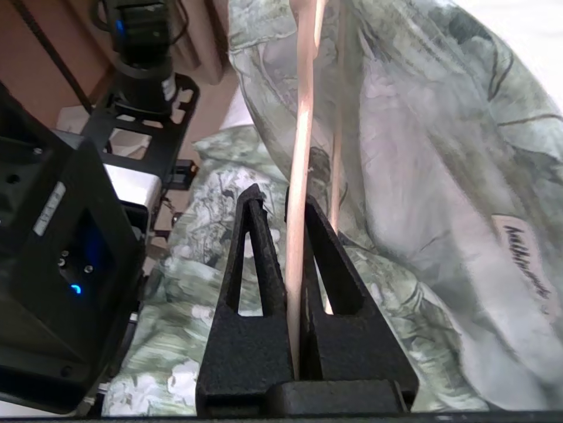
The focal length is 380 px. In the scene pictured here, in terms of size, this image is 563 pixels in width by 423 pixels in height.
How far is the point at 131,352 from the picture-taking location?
1.322 feet

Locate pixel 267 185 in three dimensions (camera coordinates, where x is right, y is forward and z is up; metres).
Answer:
(-0.018, 0.479, 0.032)

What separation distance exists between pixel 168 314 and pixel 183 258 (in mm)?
71

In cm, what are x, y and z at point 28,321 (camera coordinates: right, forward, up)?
(-19.1, 27.0, -8.3)

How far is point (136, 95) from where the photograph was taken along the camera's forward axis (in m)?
0.569

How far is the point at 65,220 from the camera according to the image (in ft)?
0.907

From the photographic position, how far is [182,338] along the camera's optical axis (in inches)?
15.37

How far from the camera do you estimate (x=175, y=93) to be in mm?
612

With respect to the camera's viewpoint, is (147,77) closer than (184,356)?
No

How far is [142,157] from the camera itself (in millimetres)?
558

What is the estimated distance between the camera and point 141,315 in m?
0.422

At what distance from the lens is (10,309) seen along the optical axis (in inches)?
9.66

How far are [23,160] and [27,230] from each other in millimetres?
48

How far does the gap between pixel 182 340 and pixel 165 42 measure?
388 millimetres

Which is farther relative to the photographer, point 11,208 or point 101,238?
point 101,238

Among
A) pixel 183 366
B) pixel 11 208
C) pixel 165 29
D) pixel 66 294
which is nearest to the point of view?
pixel 11 208

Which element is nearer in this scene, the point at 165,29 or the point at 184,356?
the point at 184,356

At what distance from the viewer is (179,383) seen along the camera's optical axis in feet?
1.188

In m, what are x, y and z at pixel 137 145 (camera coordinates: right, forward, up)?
(-0.227, 0.583, 0.104)

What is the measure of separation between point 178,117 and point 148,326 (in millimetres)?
362

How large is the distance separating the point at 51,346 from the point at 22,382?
8.7 cm

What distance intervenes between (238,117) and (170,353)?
14.09 inches

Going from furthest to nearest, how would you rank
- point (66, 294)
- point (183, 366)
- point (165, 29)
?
1. point (165, 29)
2. point (183, 366)
3. point (66, 294)
